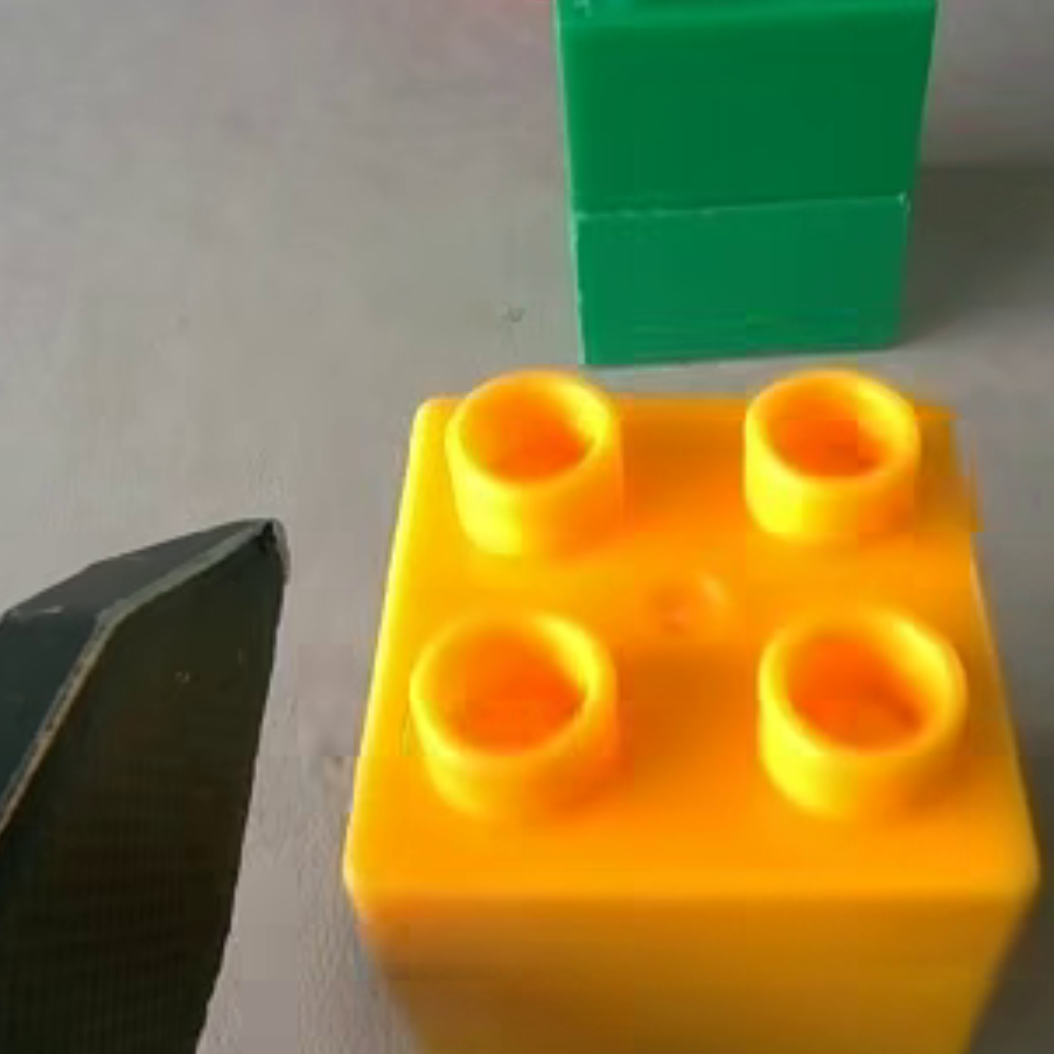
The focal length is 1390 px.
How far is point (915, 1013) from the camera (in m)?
0.077
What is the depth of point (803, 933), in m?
0.069
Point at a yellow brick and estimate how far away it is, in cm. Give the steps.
Position in the image: (691, 859)
Edges: (362, 758), (1013, 758)
Apparent size = 1013 - 362 = 651 px
Actual size ≈ 3.4 cm
Depth = focal length × actual size / apparent size = 1390 × 3.4 / 651 = 7.3 cm
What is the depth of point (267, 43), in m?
0.183
